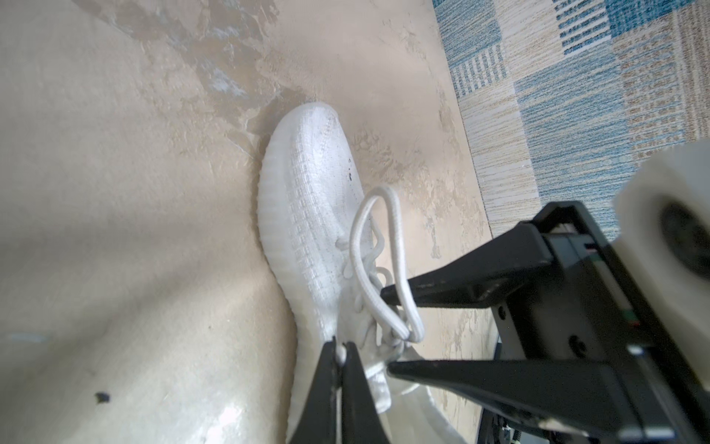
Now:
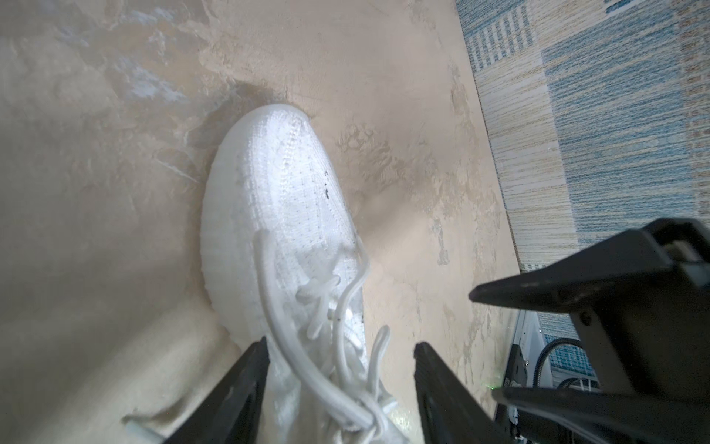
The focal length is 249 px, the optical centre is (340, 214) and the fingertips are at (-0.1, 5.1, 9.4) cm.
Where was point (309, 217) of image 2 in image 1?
[337, 192]
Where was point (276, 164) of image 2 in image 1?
[315, 148]
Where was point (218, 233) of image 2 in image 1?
[274, 194]
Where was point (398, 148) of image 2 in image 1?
[398, 153]
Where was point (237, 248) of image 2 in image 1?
[289, 205]
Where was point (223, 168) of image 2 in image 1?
[278, 147]
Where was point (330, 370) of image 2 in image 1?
[360, 303]
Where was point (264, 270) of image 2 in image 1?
[313, 220]
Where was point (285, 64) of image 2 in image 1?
[314, 76]
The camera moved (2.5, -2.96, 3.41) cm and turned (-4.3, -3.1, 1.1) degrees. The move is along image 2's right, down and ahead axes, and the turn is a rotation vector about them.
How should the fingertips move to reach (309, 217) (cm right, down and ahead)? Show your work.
In image 1: (337, 192)
Lens distortion: small
With the camera's turn undone = (337, 192) rotated by (4.3, 3.1, -1.1) degrees = (350, 173)
Shift in y = 173 - 217 = -44 px
Pixels from centre = 173 - 214 = -41 px
Depth = (focal length * move down - pixels from centre * move ahead) / shift = (249 * (-2.96) - (-41) * 3.41) / (-44) = (-737.04 - (-139.81)) / (-44) = -597.23 / (-44) = 13.6 cm
Right of the camera = (x - centre x) * depth / focal length = (309 - 340) * 13.6 / 249 = -1.7 cm
Down from the camera = (y - centre y) * depth / focal length = (217 - 214) * 13.6 / 249 = 0.2 cm
Offset = (right, down, depth) - fingertips = (-1.7, 0.2, 13.6) - (-0.1, 5.1, 9.4) = (-1.6, -4.9, 4.2) cm
Between the fingers? no
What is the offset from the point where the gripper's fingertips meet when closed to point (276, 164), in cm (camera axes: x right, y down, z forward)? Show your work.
In image 1: (315, 148)
Lens distortion: small
With the camera's turn undone = (315, 148) rotated by (4.3, 3.1, -1.1) degrees = (327, 128)
Shift in x = 327 - 276 = 51 px
Pixels from centre = 327 - 340 = -13 px
Depth = (focal length * move right - pixels from centre * move ahead) / shift = (249 * 2.5 - (-13) * 3.41) / 51 = (622.5 - (-44.33)) / 51 = 666.83 / 51 = 13.1 cm
Right of the camera ~ -3.4 cm
Down from the camera ~ -2.4 cm
Offset = (right, down, depth) - fingertips = (-3.4, -2.4, 13.1) - (-0.1, 5.1, 9.4) = (-3.3, -7.5, 3.7) cm
Between the fingers? no
